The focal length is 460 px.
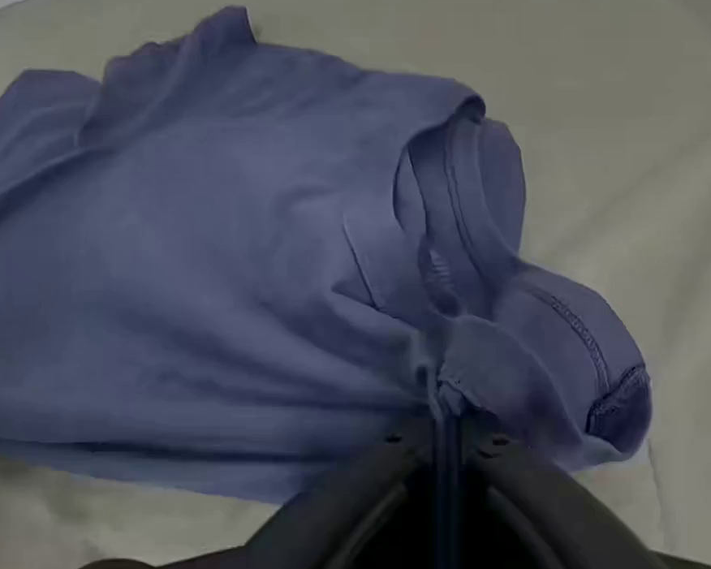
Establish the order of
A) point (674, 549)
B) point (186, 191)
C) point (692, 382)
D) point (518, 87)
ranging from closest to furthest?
point (674, 549) → point (692, 382) → point (186, 191) → point (518, 87)

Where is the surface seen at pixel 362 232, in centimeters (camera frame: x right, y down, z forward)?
(0.3, -2.1, 19.2)

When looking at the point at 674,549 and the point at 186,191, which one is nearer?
the point at 674,549

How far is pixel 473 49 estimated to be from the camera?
0.312 meters

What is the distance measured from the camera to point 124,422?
172 mm

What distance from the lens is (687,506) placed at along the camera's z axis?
0.132m

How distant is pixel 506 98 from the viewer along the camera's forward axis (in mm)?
271

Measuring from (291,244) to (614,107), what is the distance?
0.223m

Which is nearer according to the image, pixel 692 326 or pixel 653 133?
pixel 692 326

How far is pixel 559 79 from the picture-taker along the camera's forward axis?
0.901ft

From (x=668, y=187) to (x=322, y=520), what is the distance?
0.241 metres

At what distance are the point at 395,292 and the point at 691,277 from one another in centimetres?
14.3

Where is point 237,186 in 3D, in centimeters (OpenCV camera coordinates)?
(-5.9, -4.6, 22.0)

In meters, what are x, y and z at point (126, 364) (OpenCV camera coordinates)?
(-0.099, 0.036, 0.185)

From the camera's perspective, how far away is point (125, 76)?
0.333 m

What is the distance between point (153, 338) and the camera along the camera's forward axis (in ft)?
0.623

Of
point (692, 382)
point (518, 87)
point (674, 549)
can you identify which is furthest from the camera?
point (518, 87)

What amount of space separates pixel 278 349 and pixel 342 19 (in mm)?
331

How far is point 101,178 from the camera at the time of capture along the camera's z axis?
0.803ft

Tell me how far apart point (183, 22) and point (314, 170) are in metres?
0.373

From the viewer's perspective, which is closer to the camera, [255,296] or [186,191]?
[255,296]

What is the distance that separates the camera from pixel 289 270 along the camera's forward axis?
0.191 m

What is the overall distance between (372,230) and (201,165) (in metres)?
0.105
